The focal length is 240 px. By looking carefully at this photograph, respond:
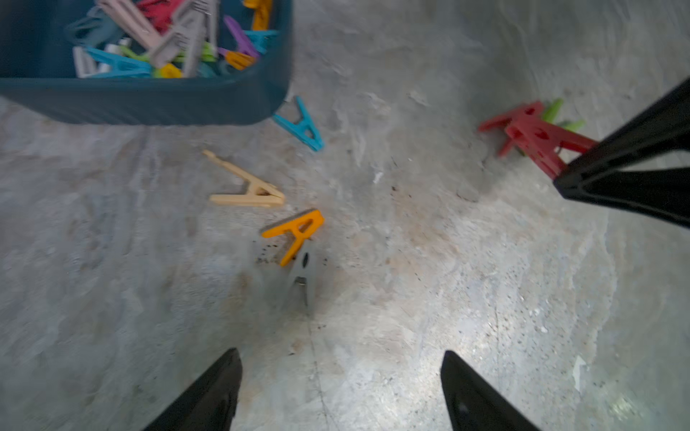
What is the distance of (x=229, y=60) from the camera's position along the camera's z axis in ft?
0.668

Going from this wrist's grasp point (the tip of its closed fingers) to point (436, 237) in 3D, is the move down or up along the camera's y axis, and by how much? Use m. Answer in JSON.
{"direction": "up", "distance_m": 0.036}

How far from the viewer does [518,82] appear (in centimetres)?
22.0

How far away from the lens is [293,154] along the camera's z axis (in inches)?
8.22

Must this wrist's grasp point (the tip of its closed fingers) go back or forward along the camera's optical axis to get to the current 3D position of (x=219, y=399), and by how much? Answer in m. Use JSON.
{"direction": "back", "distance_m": 0.019}

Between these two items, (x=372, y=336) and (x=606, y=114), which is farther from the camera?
(x=606, y=114)

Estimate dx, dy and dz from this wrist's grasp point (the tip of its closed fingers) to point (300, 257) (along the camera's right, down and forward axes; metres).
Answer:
(-0.030, -0.023, 0.087)

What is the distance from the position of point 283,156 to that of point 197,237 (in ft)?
0.307

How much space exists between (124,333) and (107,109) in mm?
158

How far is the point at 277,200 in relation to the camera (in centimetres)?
18.9

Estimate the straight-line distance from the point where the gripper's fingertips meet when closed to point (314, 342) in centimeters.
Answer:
9.7

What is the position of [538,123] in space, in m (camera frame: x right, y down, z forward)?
(0.143, -0.065, 0.174)

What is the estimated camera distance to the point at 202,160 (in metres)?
0.208

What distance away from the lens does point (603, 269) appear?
191 millimetres

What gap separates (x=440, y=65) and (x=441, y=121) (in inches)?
2.08

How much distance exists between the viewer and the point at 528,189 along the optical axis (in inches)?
7.98

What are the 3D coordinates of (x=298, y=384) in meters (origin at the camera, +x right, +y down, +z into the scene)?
(-0.031, 0.114, 0.178)

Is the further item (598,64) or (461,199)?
(598,64)

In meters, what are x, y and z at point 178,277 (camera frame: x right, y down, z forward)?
(-0.128, 0.043, 0.191)

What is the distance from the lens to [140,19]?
196 mm

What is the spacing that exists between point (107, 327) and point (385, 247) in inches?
8.75

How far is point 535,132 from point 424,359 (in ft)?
0.574

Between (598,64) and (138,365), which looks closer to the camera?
(138,365)

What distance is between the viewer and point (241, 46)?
206 mm

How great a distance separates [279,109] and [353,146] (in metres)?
0.074
